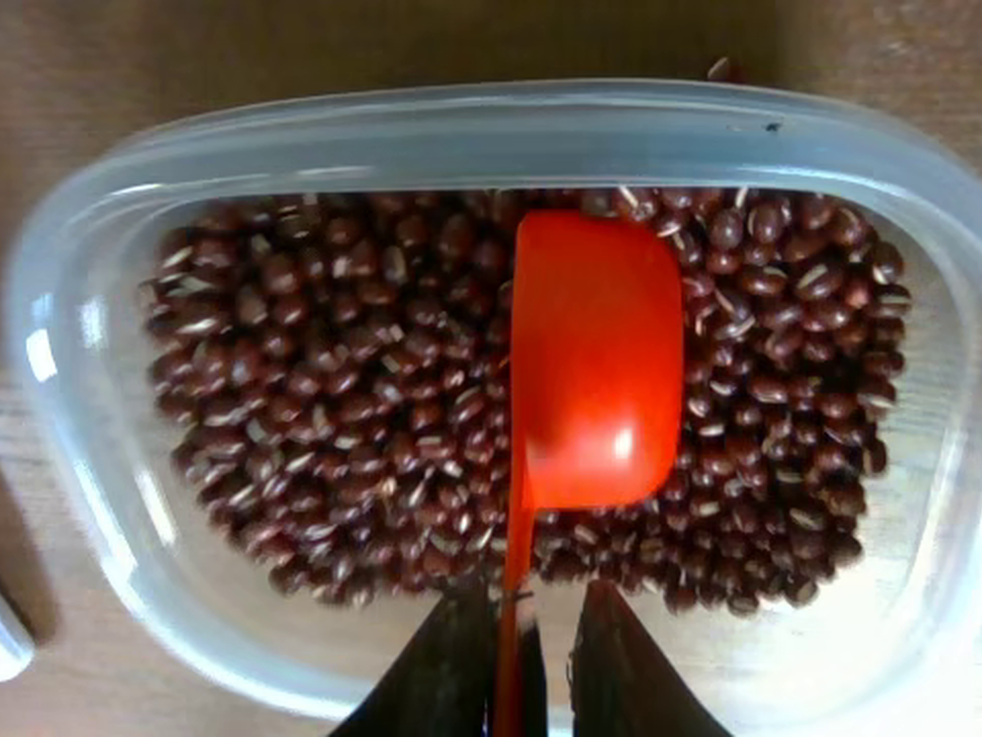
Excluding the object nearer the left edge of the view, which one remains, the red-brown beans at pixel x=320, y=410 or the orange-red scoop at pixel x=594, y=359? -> the orange-red scoop
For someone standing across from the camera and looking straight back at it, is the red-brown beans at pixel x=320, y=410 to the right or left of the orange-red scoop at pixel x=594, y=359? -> right
